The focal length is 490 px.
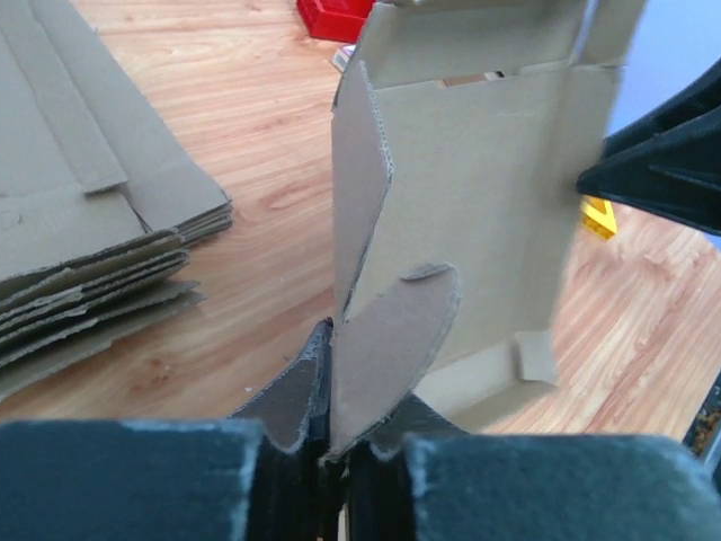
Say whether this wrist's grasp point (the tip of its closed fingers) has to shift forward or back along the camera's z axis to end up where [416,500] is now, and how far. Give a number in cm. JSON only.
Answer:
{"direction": "back", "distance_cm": 11.7}

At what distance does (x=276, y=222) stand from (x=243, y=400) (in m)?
0.149

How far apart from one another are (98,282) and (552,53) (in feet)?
0.848

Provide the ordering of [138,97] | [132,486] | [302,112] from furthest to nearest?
[302,112], [138,97], [132,486]

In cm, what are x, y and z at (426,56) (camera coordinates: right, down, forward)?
(3.0, -9.9, 22.8)

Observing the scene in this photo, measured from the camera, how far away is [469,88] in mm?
246

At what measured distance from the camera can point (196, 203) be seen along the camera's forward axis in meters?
0.314

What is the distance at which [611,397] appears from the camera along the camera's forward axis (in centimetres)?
42.6

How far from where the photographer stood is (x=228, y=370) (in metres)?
0.305

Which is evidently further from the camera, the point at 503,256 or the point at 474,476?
the point at 503,256

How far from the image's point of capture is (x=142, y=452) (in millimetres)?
32

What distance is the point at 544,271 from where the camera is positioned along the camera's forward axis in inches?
13.16

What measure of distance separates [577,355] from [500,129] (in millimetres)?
258

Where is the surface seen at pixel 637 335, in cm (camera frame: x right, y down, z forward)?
(27.4, 6.4, 49.0)

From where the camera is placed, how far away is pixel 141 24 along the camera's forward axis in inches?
18.05

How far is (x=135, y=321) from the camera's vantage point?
25.3 centimetres

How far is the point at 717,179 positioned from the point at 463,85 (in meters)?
0.139

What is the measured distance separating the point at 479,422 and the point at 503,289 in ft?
0.307

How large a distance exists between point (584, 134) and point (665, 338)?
1.070 ft

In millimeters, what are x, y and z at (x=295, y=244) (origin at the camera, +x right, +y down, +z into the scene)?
(-51, -21, 383)

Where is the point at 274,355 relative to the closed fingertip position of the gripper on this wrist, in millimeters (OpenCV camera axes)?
(-51, 38, 174)

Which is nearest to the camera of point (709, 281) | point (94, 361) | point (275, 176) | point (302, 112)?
point (94, 361)

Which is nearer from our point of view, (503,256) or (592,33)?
(592,33)

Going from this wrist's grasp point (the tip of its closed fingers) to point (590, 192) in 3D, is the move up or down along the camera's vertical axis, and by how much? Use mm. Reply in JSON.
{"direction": "up", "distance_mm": 64}

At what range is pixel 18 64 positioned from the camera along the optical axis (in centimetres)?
34.0

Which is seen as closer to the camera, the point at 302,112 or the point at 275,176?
the point at 275,176

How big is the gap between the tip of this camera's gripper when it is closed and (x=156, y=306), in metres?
0.158
